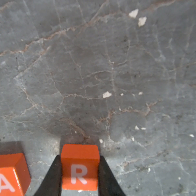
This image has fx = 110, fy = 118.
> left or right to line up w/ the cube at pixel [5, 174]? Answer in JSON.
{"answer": "left"}
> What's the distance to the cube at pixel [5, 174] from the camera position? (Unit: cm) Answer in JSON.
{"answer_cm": 8.7}
